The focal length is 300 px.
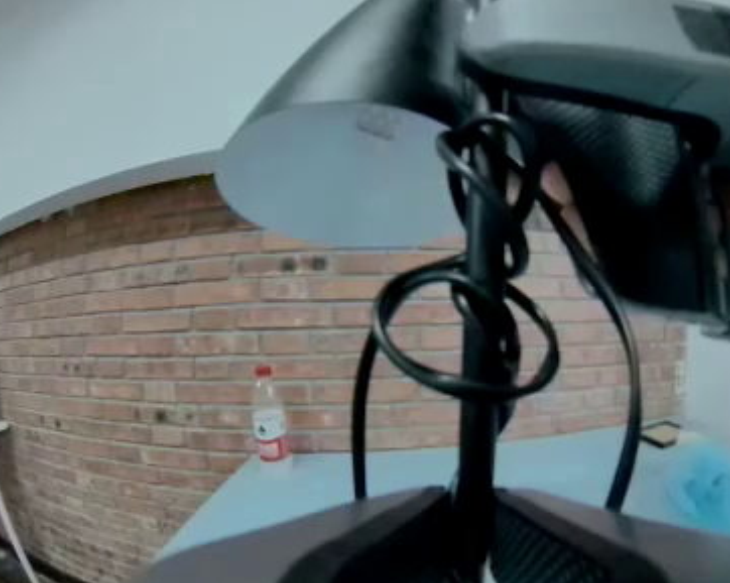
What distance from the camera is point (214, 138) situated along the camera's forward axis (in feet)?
2.071

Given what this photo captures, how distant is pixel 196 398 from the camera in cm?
73.4

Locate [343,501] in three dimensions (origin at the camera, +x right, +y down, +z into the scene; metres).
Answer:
(-0.056, 0.361, 0.466)

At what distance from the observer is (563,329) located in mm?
633

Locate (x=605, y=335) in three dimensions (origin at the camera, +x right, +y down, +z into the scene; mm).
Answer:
(614, 97, 617)

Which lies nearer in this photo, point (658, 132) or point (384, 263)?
point (658, 132)

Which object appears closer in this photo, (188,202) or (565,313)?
(565,313)

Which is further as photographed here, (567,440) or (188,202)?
(188,202)

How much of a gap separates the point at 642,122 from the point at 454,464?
0.647 meters

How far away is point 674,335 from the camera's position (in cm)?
58.4

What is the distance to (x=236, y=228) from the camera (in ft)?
2.475

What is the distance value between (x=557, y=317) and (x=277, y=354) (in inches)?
26.77

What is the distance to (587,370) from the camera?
2.013ft

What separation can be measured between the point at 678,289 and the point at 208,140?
78.5 cm

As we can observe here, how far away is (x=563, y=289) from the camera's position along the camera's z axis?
0.645 m

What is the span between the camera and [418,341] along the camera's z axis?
26.61 inches

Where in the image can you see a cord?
[464,329]

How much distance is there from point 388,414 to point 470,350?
63.4 centimetres
